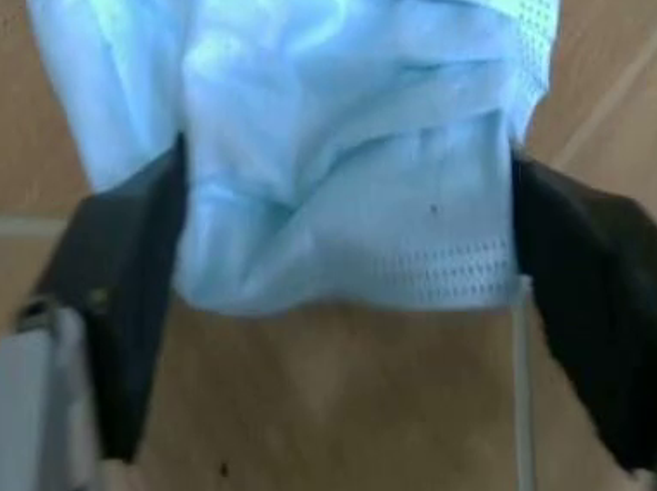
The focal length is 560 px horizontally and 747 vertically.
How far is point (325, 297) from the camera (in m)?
0.137
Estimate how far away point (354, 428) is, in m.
0.141
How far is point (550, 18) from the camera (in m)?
0.141
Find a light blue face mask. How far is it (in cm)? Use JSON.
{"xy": [344, 45], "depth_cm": 13.9}
